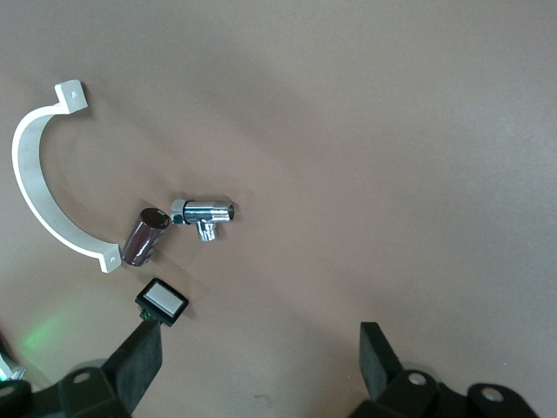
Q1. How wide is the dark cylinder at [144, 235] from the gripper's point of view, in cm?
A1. 3cm

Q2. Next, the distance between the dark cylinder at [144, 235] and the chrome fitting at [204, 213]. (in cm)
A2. 7cm

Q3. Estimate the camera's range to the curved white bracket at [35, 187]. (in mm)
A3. 364mm

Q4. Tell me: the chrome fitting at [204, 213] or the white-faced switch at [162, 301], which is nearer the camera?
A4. the chrome fitting

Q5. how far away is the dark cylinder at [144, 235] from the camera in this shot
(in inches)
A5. 13in

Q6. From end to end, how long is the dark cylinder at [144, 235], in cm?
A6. 7cm

